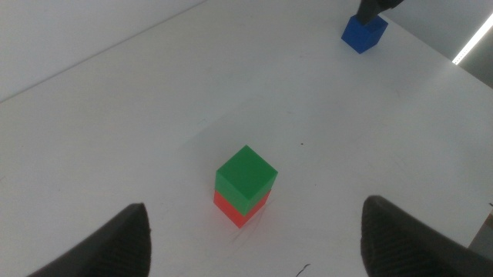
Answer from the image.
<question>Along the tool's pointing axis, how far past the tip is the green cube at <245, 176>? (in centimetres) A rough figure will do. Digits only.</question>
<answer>23</answer>
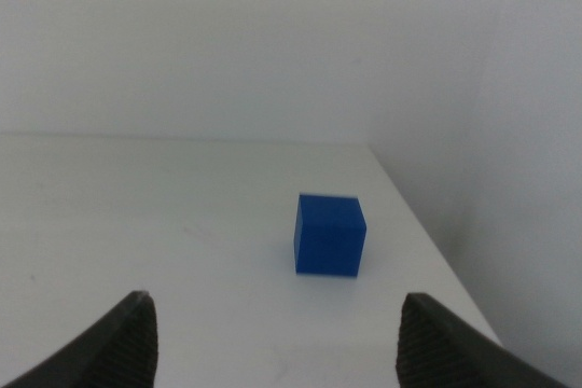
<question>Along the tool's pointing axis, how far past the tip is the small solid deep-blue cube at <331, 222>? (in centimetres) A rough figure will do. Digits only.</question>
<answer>24</answer>
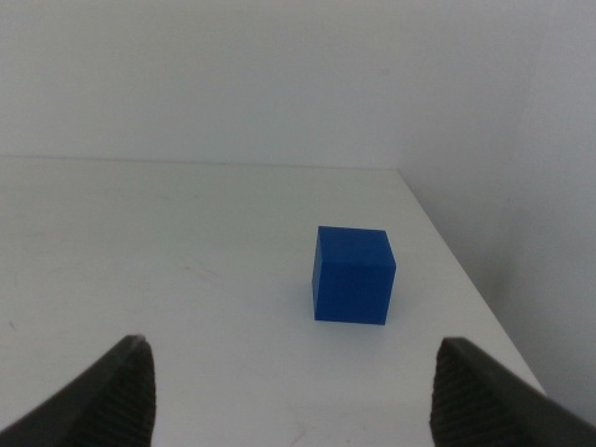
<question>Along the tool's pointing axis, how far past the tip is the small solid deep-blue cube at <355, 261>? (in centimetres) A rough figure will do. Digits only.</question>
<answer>24</answer>
